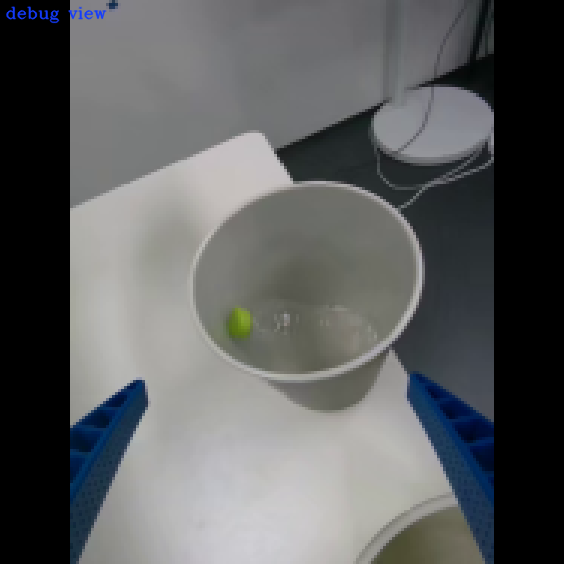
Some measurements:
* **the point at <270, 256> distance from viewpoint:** 42.7 cm
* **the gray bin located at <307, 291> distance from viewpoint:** 50.3 cm
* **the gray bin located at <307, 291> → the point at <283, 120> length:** 151.5 cm
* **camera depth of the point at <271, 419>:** 46.7 cm
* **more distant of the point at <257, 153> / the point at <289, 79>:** the point at <289, 79>
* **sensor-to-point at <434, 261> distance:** 134.8 cm
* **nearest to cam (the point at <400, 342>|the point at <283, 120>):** the point at <400, 342>
